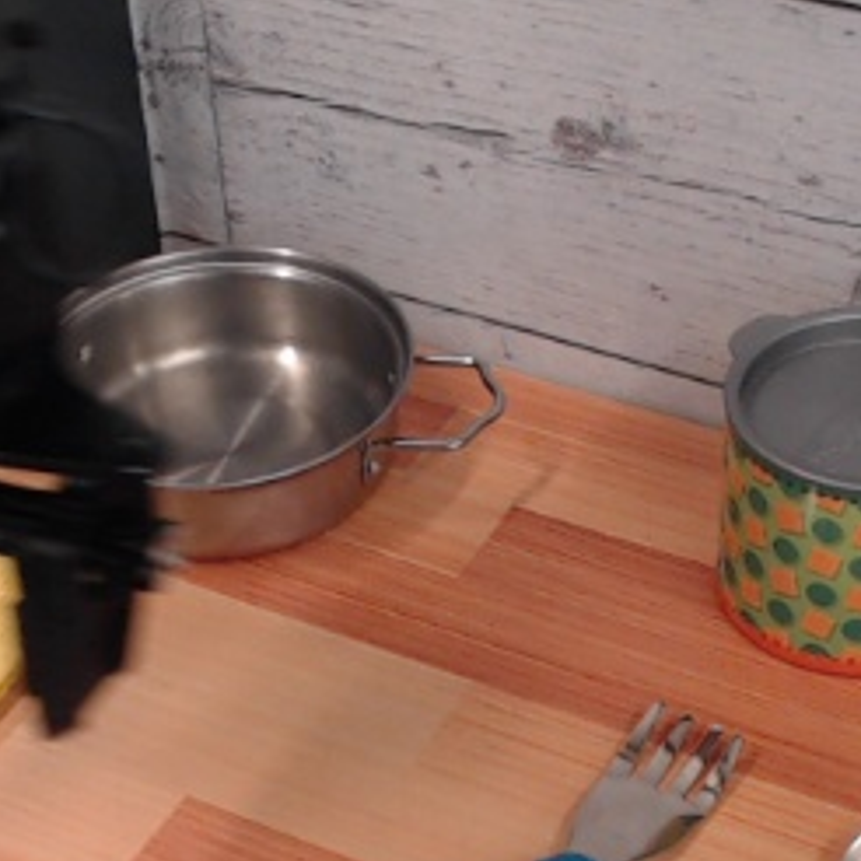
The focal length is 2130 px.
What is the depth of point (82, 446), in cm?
38.2
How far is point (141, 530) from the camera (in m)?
0.391
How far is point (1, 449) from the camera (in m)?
0.381
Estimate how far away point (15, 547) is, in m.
0.389
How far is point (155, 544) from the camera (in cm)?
39.0
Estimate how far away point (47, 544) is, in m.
0.386
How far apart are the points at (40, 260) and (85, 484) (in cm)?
4.4
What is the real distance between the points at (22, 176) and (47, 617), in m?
0.080
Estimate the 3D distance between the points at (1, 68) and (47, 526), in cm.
8.0
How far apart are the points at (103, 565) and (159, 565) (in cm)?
1.1
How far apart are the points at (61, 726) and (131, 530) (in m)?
0.049
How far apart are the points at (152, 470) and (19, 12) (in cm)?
8.1
